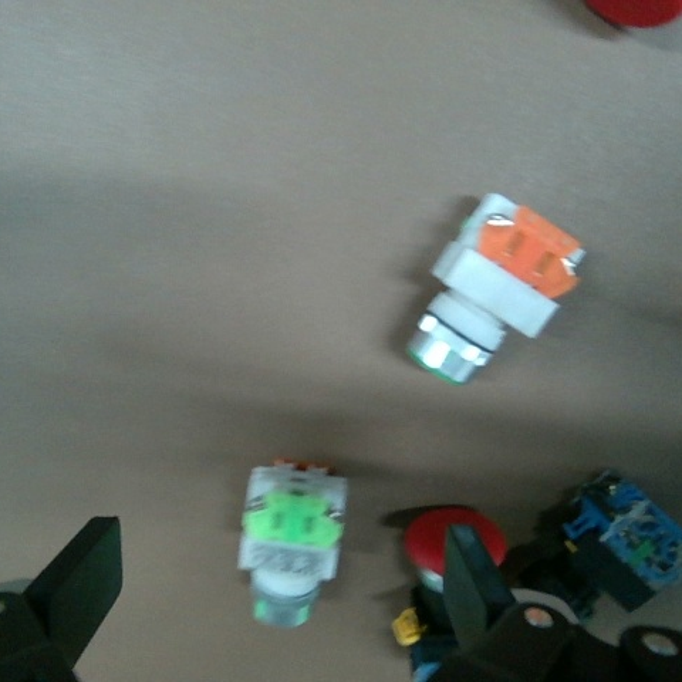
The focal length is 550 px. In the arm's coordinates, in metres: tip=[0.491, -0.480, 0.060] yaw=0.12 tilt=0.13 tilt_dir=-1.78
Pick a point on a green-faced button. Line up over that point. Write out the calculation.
Green-faced button: at (294, 527)
Going straight down, the gripper lands at: (296, 484)
Gap right in the image ~ 0.000 m
Gap up in the image ~ -0.014 m
Image right, in the arm's axes = (cos(yaw), sin(yaw)) = (cos(0.12), sin(0.12)) = (0.993, 0.120)
Image up, in the arm's axes = (-sin(yaw), cos(yaw)) = (-0.120, 0.993)
Move = gap right * image right + gap up * image up = 0.000 * (0.993, 0.120) + (-0.014) * (-0.120, 0.993) = (0.002, -0.014) m
New position = tip + move = (0.491, -0.480) + (0.002, -0.014) = (0.493, -0.494) m
Length of the move = sqrt(0.002**2 + (-0.014)**2) = 0.014 m
Lined up to begin with (within 0.02 m)? 0.014 < 0.02, so yes
